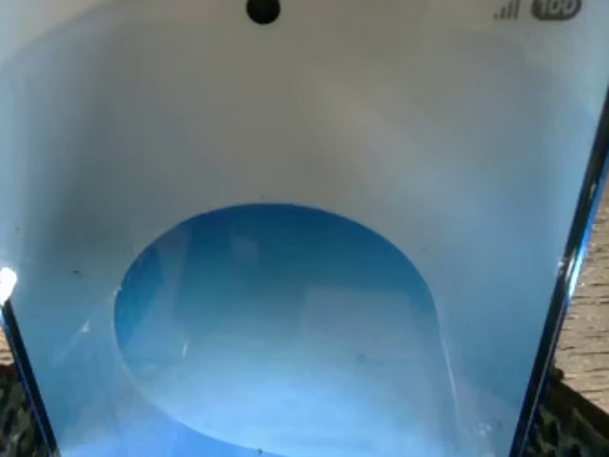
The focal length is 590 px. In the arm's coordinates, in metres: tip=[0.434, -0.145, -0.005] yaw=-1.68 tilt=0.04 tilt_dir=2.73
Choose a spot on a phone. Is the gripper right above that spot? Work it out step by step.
Phone: pixel (279, 138)
Spot straight below the gripper: (287, 400)
Error right in the image ~ 0.000 m
Error up in the image ~ 0.050 m
Image right, in the arm's axes = (cos(yaw), sin(yaw)) = (cos(-1.68), sin(-1.68)) = (-0.109, -0.994)
Image up, in the arm's axes = (-sin(yaw), cos(yaw)) = (0.994, -0.109)
Move = error right * image right + error up * image up = 0.000 * (-0.109, -0.994) + 0.050 * (0.994, -0.109) = (0.050, -0.005) m
New position = tip + move = (0.434, -0.145) + (0.050, -0.005) = (0.484, -0.150) m
Length of the move = sqrt(0.050**2 + (-0.005)**2) = 0.050 m
Lined up (within 0.02 m)? 0.050 >= 0.02, so no
